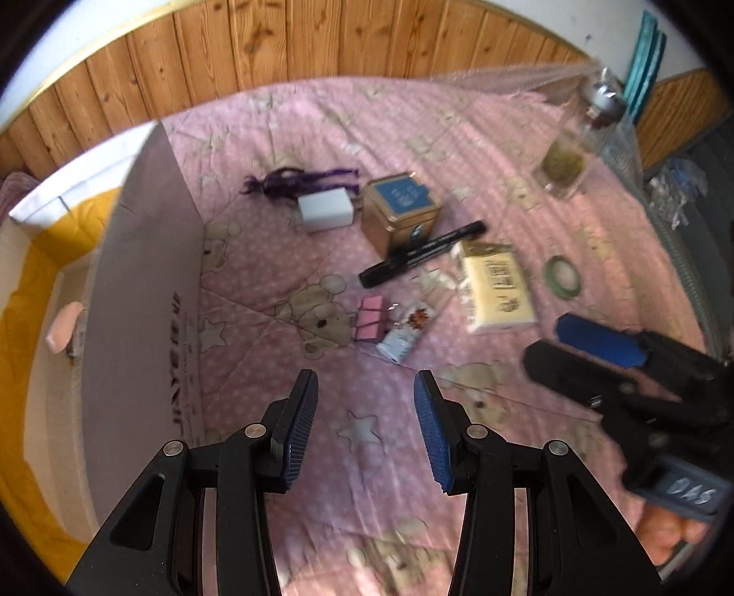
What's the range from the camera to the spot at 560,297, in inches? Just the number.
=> 9.1
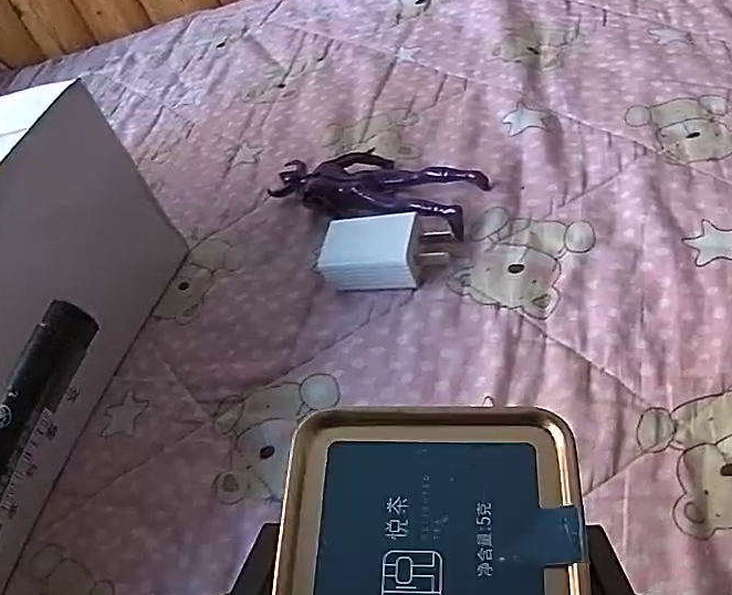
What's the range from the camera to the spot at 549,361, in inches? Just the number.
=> 10.0
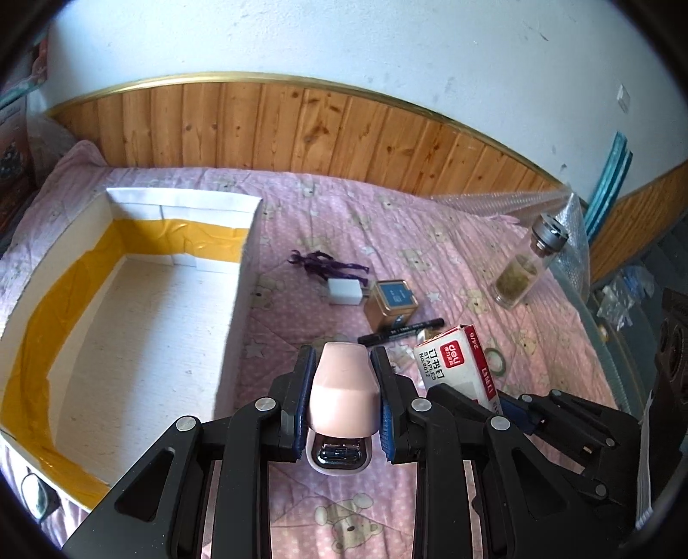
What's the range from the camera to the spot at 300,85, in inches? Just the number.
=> 17.0
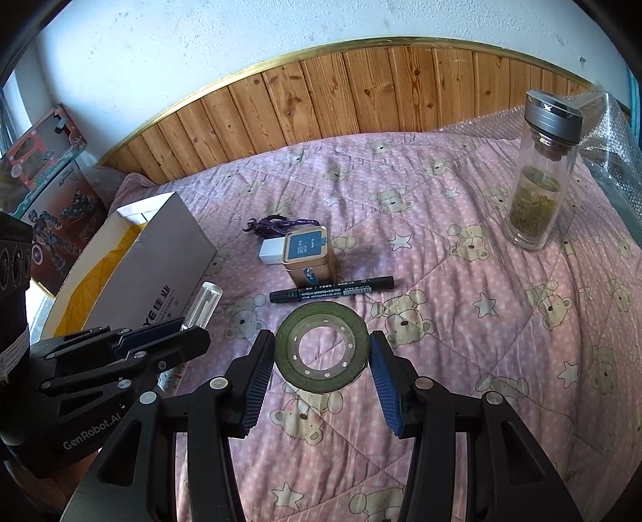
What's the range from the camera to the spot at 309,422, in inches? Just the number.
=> 7.4
